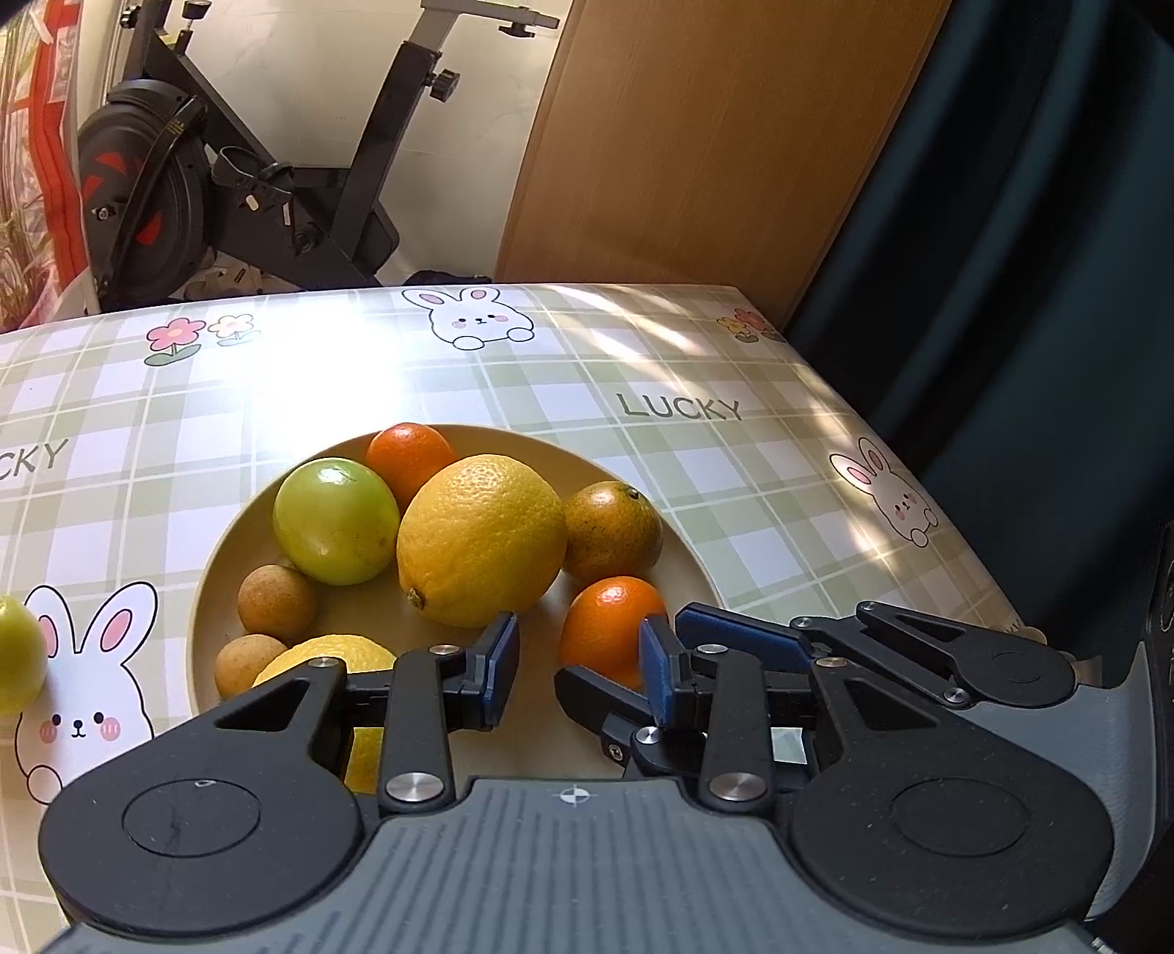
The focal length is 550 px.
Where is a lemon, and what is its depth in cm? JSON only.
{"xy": [483, 531], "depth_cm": 16.4}
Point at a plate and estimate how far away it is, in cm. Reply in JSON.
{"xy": [536, 740], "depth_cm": 17.4}
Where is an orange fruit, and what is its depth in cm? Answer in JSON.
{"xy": [405, 455], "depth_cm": 19.7}
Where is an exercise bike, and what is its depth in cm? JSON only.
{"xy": [177, 180], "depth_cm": 66.1}
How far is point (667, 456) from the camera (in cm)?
29.5
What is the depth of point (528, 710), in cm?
18.0
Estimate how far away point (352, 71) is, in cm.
79.4
